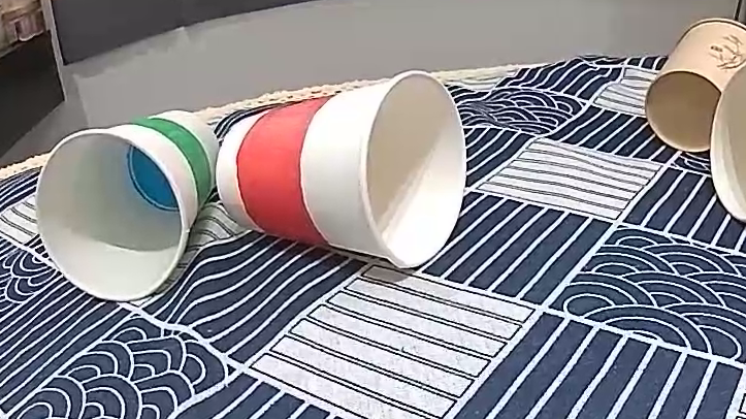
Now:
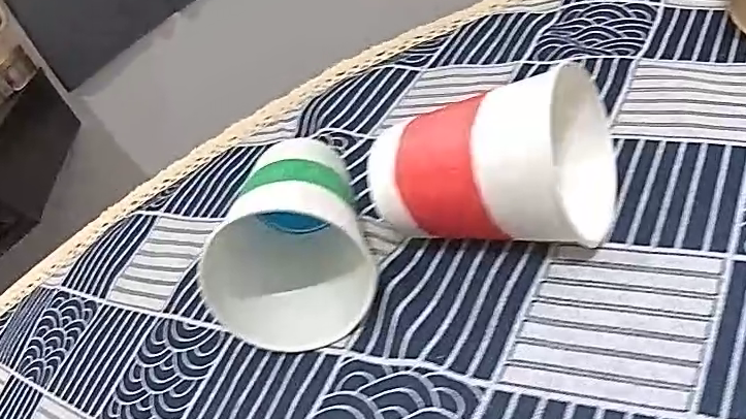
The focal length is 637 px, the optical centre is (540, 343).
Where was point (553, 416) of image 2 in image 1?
[282, 410]
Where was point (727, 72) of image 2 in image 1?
[623, 163]
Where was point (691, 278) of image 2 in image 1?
[490, 319]
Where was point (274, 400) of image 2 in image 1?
[60, 334]
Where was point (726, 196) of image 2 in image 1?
[565, 258]
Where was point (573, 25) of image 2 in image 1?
[496, 104]
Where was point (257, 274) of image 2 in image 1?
[97, 215]
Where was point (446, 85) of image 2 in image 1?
hidden
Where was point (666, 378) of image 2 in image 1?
[415, 403]
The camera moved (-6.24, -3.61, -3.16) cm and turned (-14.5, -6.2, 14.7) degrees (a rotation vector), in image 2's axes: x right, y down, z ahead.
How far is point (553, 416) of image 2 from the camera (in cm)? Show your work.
Same point in image 1: (282, 410)
Lens distortion: too large to triangulate
Depth ~ 22.6 cm
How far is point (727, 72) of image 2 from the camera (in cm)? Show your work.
Same point in image 1: (623, 163)
Lens distortion: too large to triangulate
Depth ~ 32.0 cm
